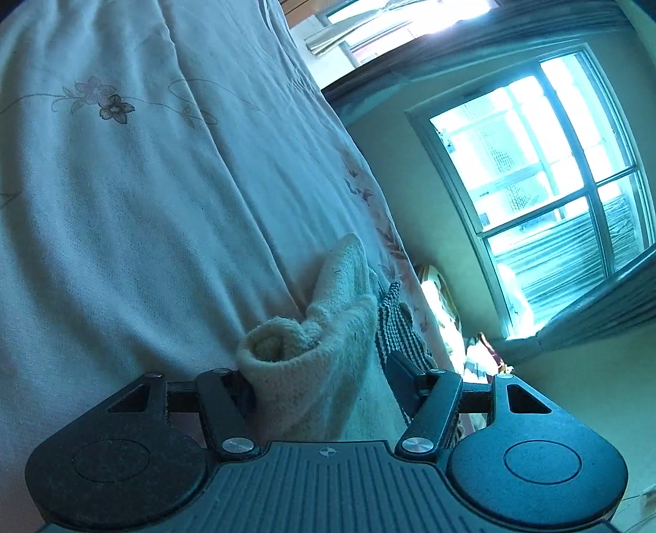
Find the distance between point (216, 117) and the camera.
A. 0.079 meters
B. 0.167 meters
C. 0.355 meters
B
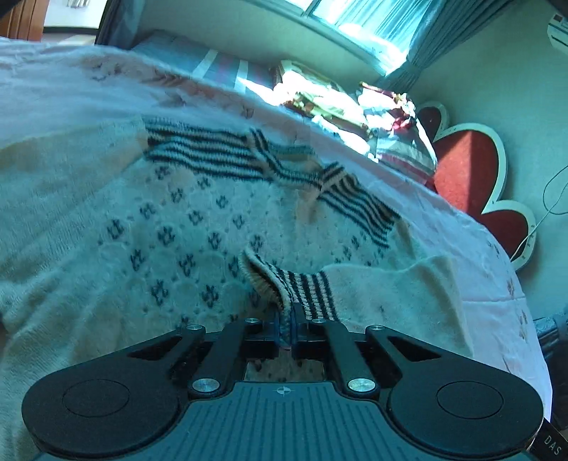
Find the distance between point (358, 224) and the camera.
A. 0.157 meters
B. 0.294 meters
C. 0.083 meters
B
